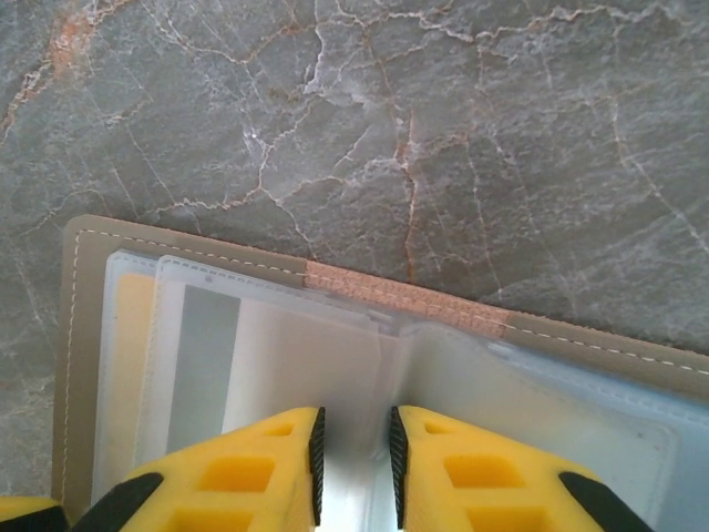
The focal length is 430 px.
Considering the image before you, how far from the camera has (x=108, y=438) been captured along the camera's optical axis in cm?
11.1

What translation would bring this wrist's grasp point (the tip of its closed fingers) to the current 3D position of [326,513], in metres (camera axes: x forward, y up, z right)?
(0.003, -0.021, -0.008)

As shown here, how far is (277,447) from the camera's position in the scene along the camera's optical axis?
2.80 inches

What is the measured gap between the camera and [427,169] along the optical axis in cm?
8.7

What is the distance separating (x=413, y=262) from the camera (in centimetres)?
9.0

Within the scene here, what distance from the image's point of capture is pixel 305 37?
8.8 cm

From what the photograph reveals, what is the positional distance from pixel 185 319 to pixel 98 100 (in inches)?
2.24

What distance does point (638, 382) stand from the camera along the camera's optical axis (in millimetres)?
79

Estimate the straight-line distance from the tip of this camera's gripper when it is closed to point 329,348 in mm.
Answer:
19

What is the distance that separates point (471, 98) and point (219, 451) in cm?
7.7

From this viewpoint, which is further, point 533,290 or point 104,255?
point 104,255

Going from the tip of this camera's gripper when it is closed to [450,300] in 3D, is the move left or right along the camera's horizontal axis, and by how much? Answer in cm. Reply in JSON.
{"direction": "right", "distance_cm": 1.8}

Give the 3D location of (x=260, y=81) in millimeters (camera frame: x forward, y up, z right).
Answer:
(92, 39, -21)

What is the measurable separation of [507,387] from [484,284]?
0.067 feet

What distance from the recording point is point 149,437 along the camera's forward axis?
0.106 metres

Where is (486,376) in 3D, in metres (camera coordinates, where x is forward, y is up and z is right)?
(0.083, -0.022, 0.024)

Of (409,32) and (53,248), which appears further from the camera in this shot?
(53,248)

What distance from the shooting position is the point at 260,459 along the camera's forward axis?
0.228 ft

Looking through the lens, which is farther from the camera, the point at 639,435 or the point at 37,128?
the point at 37,128

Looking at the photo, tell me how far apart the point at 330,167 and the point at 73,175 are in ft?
0.221

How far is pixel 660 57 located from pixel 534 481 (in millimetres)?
73

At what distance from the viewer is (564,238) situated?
0.271 feet

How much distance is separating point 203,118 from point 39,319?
75mm

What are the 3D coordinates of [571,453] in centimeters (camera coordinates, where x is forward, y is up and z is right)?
(8.1, -3.6, 4.0)

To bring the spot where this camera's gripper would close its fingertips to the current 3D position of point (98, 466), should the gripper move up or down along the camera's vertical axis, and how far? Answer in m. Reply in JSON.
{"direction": "down", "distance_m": 0.020}
